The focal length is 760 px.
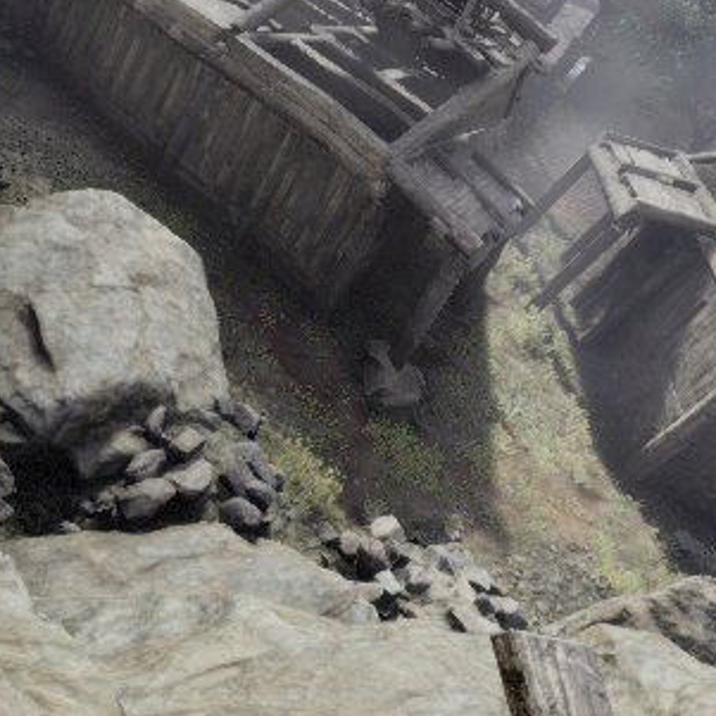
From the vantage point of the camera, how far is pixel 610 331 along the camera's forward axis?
22804 mm

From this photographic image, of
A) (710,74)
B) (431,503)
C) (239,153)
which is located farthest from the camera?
(710,74)

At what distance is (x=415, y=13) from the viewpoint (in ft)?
52.6

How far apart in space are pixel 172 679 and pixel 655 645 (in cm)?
631

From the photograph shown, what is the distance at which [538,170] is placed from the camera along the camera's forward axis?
33.3 m

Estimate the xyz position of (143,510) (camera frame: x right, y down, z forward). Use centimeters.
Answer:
(-297, 207, 1011)

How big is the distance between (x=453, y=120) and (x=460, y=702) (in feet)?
40.8

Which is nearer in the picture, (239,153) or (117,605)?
(117,605)

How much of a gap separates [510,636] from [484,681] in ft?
16.6

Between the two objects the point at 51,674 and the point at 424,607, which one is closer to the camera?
the point at 51,674

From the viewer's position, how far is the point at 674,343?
20337 mm

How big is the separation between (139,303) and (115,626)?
614 cm

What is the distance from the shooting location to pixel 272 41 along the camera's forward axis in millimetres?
17031

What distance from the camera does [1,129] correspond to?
15.0 metres

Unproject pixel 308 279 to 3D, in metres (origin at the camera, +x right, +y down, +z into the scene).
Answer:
(-1.21, -1.74, 16.70)

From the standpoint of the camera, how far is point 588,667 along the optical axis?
11.8 ft

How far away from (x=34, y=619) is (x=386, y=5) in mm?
14483

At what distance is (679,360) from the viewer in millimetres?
19907

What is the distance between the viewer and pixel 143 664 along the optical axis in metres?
6.93

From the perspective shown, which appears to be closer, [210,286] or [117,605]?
[117,605]

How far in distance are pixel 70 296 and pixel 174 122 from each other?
22.8 feet

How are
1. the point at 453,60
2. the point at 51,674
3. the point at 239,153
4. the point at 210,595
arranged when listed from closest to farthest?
the point at 51,674 < the point at 210,595 < the point at 239,153 < the point at 453,60

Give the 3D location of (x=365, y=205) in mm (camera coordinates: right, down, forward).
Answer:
(28, -3131, 15716)
